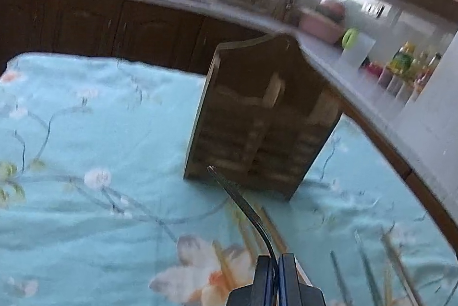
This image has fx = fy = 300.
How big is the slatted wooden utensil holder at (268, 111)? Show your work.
Physical span ≈ 18.9 cm
Edge pixels: (250, 189), (288, 34)
Span in pixels = √((288 - 250)² + (189 - 34)²) = 160 px
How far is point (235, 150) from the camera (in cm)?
32.2
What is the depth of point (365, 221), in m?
0.416
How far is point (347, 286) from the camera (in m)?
0.308
